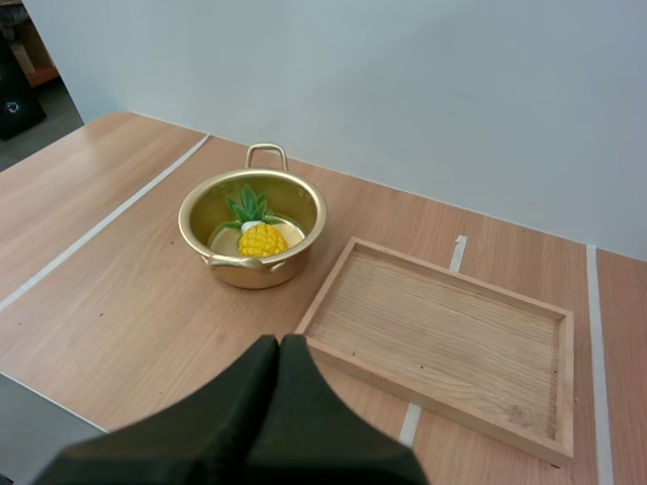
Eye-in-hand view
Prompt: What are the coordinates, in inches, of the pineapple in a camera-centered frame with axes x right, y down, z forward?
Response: (-2.8, -0.4, 17.0)

